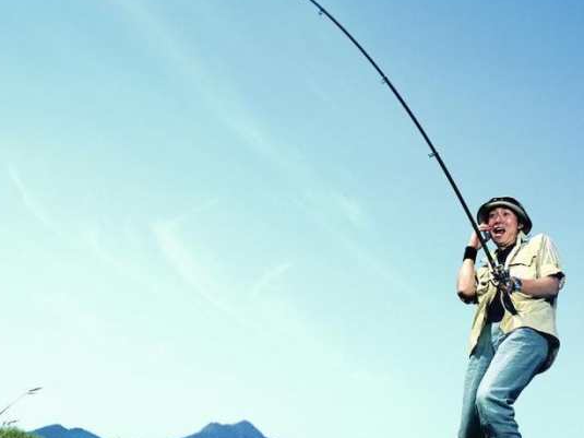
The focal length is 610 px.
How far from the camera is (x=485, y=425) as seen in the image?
431 centimetres

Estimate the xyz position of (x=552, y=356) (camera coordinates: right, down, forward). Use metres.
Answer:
(2.00, 1.06, 4.71)

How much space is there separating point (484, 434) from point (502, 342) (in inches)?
28.1

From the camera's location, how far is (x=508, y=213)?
18.5 feet

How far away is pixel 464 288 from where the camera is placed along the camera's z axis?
5.42 m

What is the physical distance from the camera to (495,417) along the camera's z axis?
4.24 m

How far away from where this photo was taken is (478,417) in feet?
15.5

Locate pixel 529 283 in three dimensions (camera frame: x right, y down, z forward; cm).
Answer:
(183, 50, 471)

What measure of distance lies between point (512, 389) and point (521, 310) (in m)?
0.65

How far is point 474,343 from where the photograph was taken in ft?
16.9

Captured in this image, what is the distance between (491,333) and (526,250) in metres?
0.75

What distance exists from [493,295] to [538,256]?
0.50 metres

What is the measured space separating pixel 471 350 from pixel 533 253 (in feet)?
3.13

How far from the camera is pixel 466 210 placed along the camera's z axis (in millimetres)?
5635

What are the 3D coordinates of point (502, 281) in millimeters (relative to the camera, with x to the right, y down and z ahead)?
(1667, 492, 4836)

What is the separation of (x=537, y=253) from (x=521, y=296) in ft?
1.45

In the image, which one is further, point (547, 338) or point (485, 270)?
point (485, 270)

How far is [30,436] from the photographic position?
36076 millimetres

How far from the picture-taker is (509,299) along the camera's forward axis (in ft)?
15.9
